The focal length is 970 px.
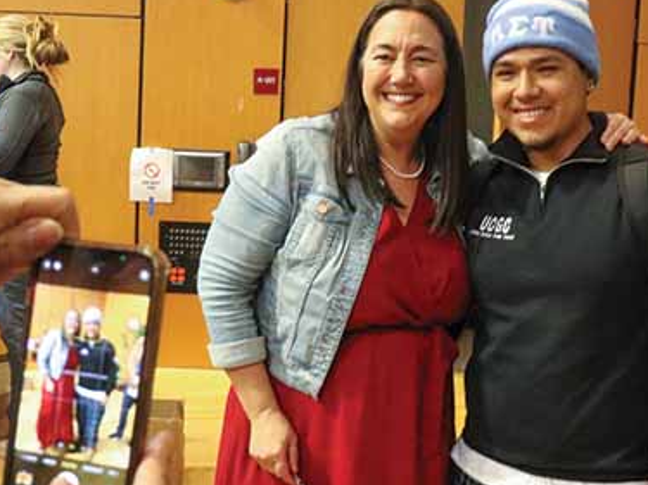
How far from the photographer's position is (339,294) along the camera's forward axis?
5.69ft

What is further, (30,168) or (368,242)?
(30,168)

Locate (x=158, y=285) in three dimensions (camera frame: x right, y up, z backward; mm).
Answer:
(-135, -35, -796)

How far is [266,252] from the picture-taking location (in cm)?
181

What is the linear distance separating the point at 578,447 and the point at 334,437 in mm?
431

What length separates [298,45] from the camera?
5.60 meters

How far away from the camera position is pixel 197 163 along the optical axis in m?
5.54

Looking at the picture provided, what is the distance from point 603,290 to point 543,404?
0.70ft

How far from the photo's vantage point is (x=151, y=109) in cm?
553

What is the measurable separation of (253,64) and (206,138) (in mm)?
496

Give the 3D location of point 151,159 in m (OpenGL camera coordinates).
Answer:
(-0.95, 0.46, -5.44)

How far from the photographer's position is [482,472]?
65.7 inches

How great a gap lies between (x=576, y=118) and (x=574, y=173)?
0.34ft

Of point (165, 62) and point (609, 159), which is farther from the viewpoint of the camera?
point (165, 62)

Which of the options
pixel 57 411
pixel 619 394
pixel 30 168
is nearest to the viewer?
pixel 57 411

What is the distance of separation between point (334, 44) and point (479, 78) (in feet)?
3.34

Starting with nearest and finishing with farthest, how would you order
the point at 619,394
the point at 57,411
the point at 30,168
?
1. the point at 57,411
2. the point at 619,394
3. the point at 30,168

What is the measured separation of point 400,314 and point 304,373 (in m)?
0.20

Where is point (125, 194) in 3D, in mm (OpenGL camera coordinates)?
(-1122, 271, -5553)

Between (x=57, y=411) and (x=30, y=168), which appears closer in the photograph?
(x=57, y=411)

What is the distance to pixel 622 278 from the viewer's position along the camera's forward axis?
1554 millimetres

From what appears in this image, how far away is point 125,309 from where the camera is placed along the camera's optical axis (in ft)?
2.62

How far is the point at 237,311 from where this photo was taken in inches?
71.0
